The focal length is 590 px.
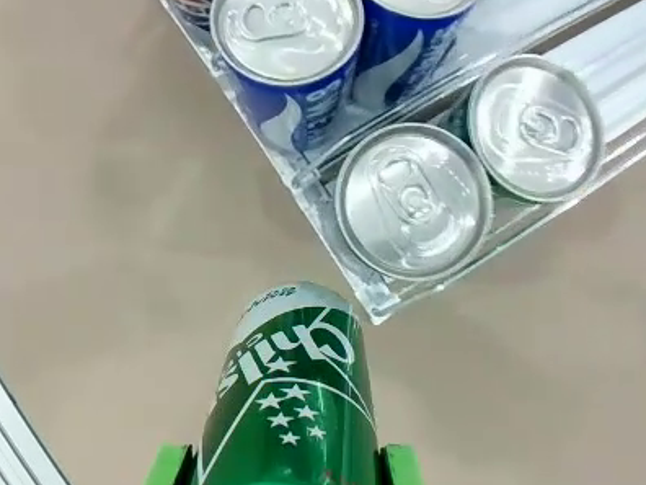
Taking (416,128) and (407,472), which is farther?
(416,128)

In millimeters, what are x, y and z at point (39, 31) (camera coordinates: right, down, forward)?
(-179, -142, 334)

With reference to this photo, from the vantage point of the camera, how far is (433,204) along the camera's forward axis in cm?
19.2

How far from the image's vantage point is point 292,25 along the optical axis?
0.191m

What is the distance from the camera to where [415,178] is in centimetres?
19.2

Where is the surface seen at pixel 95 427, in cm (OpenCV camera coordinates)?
(-14.0, 11.3, 33.0)

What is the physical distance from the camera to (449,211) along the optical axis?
192 mm

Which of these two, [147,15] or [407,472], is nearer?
[407,472]

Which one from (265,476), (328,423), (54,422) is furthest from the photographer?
(54,422)

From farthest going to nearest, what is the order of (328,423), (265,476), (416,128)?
(416,128)
(328,423)
(265,476)

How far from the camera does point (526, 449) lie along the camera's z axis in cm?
33.3

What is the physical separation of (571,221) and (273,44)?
22.5cm

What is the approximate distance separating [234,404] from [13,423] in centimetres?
43.4

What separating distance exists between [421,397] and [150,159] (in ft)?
0.696

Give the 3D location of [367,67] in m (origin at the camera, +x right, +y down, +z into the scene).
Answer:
(0.020, -0.077, 0.252)

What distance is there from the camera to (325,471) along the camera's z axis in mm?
108

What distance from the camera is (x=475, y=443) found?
33.3 centimetres

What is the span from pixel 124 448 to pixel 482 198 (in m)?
0.264

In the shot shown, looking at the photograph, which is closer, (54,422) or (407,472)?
(407,472)

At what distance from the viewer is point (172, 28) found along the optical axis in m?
0.335

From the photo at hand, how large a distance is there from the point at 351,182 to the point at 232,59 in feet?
0.192

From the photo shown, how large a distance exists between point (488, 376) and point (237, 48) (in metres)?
0.238

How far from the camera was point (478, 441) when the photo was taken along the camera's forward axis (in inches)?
13.09
